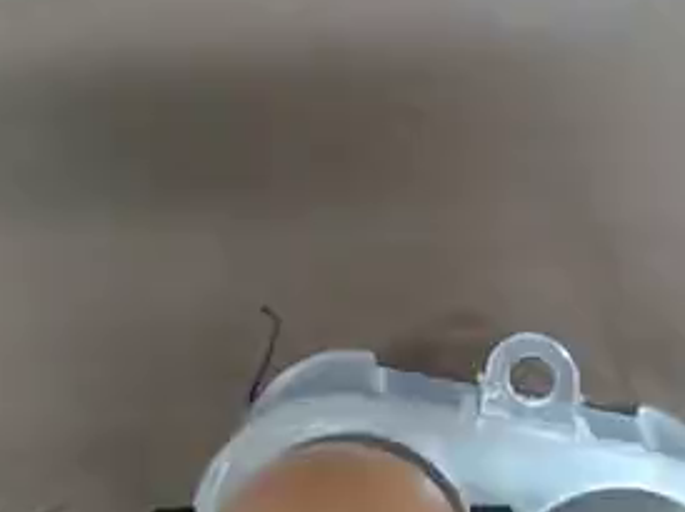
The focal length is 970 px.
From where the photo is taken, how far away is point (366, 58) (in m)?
0.178

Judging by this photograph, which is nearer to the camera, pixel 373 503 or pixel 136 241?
pixel 373 503

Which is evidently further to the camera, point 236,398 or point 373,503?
point 236,398

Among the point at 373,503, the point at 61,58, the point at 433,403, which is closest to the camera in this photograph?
the point at 373,503

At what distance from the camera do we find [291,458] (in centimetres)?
14.7

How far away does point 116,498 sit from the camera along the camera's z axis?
202 mm

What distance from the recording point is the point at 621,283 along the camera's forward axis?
0.596 ft

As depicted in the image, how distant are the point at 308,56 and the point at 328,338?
5.5cm

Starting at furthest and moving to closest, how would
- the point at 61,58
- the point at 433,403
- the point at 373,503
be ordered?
1. the point at 61,58
2. the point at 433,403
3. the point at 373,503

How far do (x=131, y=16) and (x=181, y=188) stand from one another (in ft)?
0.111

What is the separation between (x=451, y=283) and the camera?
186mm

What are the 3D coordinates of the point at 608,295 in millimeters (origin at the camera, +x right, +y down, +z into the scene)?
(51, 8, 183)

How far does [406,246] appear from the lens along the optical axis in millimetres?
185

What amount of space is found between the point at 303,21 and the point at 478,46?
0.107 feet

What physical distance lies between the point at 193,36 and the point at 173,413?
0.245ft

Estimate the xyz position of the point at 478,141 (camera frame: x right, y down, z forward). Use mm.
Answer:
(26, -22, 179)

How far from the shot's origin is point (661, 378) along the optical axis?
185 mm

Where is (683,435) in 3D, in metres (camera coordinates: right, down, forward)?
(0.065, 0.034, 0.183)

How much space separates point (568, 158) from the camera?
0.584 feet

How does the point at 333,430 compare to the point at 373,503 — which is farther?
the point at 333,430

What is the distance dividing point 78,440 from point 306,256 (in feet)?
0.200

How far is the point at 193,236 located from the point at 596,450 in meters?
0.085

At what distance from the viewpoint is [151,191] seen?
0.618ft
